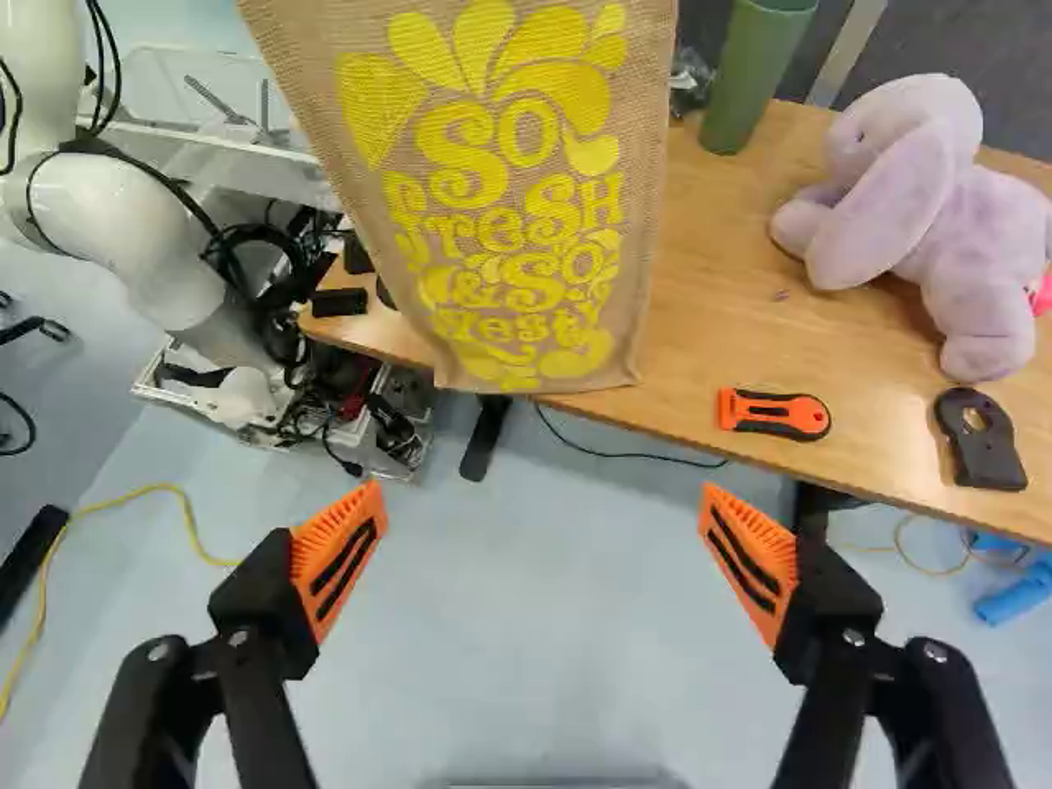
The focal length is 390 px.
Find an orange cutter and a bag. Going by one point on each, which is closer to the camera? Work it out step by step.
Orange cutter: pixel (776, 413), depth ≈ 39.8 cm
Bag: pixel (533, 216), depth ≈ 25.4 cm
Compare the depths: 25.4 < 39.8
Answer: bag
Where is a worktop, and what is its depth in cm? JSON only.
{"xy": [705, 337], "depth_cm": 45.1}
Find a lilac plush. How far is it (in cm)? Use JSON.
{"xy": [922, 222], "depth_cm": 36.3}
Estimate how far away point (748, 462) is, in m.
0.408
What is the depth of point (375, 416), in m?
0.768
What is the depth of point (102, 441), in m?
1.207
